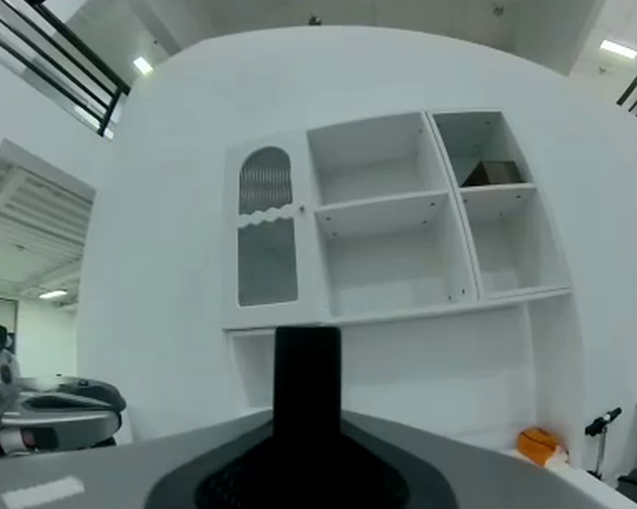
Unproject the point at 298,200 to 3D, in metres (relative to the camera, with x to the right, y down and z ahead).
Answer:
(-0.063, -0.172, 0.798)

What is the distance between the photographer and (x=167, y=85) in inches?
69.62

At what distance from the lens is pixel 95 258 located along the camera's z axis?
4.531 feet

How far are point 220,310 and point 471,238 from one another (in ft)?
3.230

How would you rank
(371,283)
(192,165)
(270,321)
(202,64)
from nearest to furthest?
(270,321) → (371,283) → (192,165) → (202,64)

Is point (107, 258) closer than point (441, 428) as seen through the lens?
No

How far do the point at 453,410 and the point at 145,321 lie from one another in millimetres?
1460

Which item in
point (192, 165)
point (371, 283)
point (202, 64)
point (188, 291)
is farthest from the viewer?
point (202, 64)

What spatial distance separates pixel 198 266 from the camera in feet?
3.660

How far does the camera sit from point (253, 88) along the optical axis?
55.12 inches

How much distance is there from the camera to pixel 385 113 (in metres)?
0.851

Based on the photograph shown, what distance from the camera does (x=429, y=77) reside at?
3.850 feet

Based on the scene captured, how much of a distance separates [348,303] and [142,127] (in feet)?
6.704

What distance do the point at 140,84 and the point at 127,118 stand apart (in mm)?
572

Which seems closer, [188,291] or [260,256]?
[260,256]

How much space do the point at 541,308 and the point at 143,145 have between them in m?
2.418

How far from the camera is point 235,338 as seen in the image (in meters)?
0.720

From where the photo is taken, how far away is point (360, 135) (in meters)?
0.930

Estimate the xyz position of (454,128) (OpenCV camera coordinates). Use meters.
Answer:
(0.521, -0.494, 0.874)

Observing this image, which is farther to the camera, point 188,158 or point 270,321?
point 188,158

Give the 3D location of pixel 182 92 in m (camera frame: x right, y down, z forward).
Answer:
(-1.013, -1.259, 1.636)

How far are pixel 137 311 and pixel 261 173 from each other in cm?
100.6

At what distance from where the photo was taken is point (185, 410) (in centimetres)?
93.2
